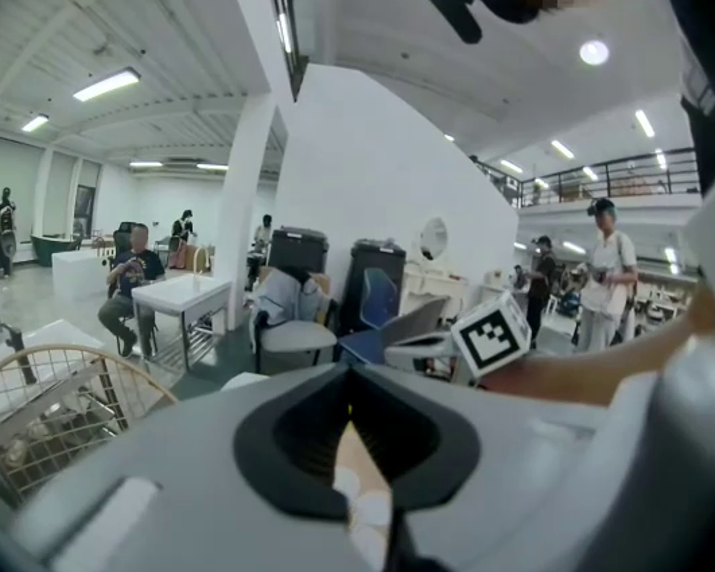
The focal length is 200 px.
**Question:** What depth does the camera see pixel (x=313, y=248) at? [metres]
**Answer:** Roughly 1.85 m from the viewpoint.

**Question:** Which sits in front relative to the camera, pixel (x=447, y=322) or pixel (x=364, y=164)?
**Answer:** The nearer one is pixel (x=364, y=164).

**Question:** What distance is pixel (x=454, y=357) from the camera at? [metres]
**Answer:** 0.23 m.

